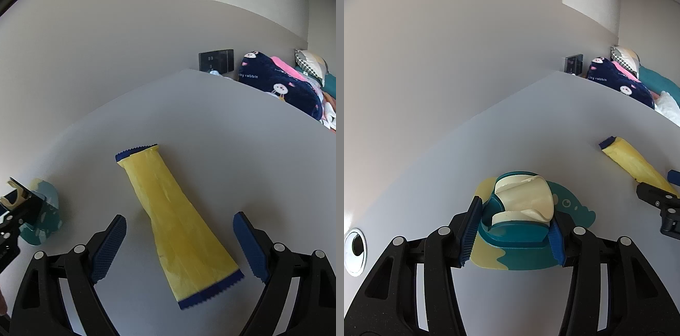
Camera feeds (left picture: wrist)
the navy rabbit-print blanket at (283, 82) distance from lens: 0.312m.
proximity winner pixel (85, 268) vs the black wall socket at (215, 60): Pixel (85, 268).
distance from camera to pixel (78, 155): 0.195m.
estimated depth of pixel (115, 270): 0.102m.
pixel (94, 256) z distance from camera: 0.067m.
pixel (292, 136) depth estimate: 0.158m.
